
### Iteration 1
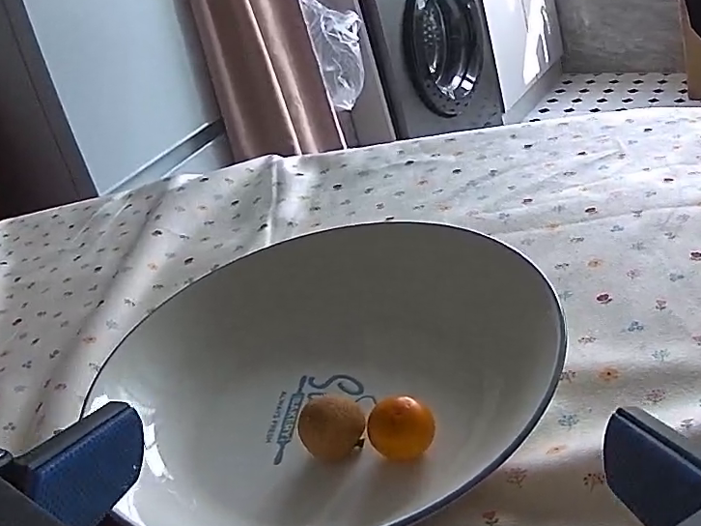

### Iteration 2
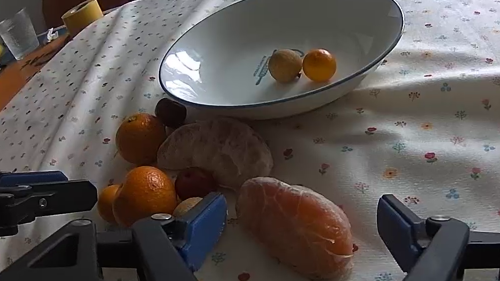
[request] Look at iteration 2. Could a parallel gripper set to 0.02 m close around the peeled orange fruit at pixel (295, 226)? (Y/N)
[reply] N.
